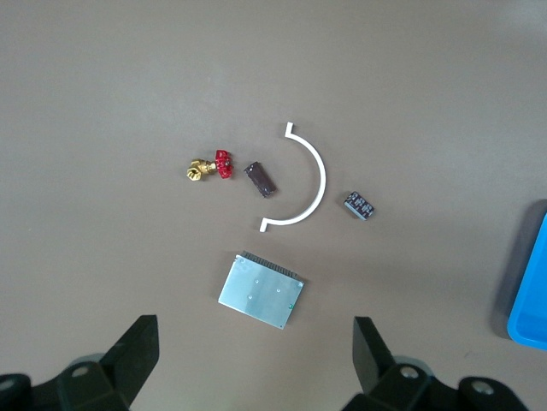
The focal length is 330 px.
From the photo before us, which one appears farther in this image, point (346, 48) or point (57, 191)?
point (57, 191)

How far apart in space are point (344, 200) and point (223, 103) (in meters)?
0.278

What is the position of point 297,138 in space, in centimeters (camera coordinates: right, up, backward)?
(3.6, 12.3, -57.4)

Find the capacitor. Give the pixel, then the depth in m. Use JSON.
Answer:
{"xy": [261, 179], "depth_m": 0.583}

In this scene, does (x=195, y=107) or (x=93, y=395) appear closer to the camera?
(x=93, y=395)

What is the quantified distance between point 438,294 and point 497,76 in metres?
0.393

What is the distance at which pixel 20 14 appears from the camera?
59.4 cm

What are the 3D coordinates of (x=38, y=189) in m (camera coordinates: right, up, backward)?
(-0.461, 0.038, -0.637)

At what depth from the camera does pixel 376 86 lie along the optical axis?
0.570m

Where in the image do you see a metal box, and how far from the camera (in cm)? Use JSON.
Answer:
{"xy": [262, 292], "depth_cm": 59.6}

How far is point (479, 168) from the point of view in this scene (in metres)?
0.577

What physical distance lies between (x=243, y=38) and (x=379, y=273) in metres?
0.486

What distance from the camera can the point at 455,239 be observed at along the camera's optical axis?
1.960ft

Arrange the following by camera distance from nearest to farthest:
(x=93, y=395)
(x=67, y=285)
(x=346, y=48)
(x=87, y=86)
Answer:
(x=93, y=395) → (x=346, y=48) → (x=87, y=86) → (x=67, y=285)

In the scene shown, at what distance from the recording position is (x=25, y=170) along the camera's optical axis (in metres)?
0.634

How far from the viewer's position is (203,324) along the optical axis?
653 millimetres

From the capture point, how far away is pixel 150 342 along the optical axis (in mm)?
145

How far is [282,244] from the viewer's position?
62.0 cm

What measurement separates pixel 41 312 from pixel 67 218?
0.681 ft
